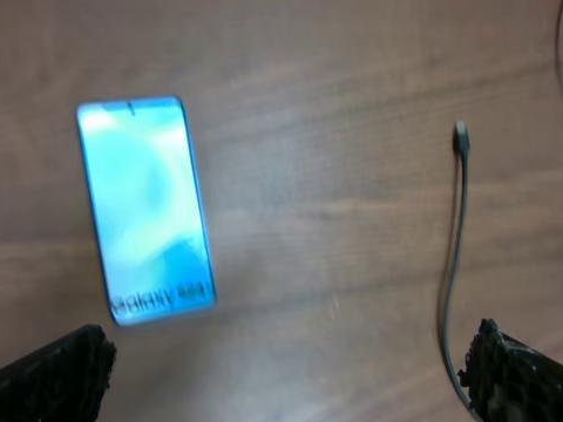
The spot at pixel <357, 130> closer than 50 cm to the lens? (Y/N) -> Y
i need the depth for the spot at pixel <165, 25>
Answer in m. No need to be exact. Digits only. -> 0.30
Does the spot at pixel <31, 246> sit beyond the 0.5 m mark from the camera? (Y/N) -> N
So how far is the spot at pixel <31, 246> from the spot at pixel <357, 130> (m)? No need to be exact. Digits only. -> 0.27
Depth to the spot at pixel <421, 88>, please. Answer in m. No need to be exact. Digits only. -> 0.35
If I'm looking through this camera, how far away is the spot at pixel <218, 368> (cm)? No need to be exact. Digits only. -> 30
